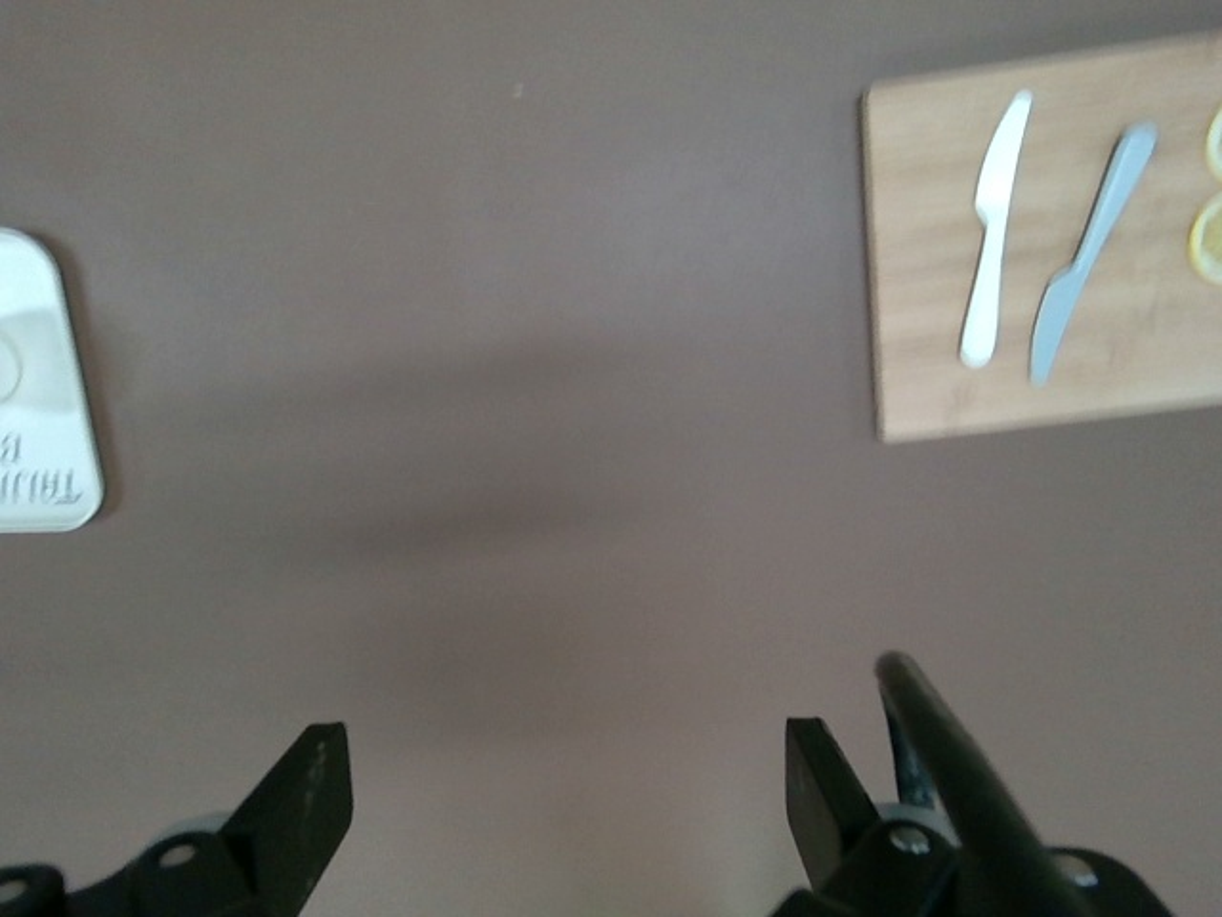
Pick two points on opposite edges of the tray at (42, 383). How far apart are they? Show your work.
Physical span ≈ 21.0 cm
Opposite edges: (52, 256), (52, 532)
Span in the image = 532 - 256 = 276 px
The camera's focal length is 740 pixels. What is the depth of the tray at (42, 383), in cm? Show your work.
Depth = focal length * physical span / span in the image = 740 * 21.0 / 276 = 56.3 cm
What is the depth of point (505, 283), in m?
0.525
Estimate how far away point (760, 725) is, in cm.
60.3
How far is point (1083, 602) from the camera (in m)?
0.572
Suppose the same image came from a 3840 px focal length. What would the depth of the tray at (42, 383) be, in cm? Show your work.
Depth = focal length * physical span / span in the image = 3840 * 21.0 / 276 = 292.2 cm
